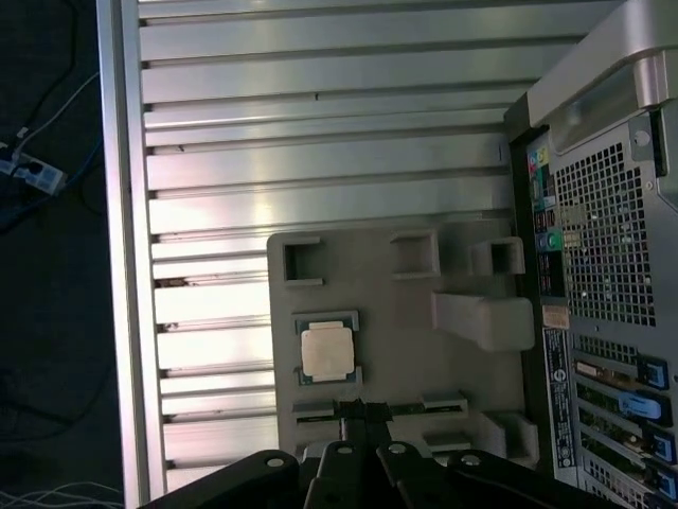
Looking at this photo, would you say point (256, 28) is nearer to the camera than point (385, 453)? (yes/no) No.
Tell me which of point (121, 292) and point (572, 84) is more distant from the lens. It would be point (121, 292).
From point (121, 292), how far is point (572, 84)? Around 15.1 inches.
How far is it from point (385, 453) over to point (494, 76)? Close to 14.6 inches.
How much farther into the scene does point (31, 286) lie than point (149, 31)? Around 30.4 inches, I think.
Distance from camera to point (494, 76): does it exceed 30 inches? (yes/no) No.
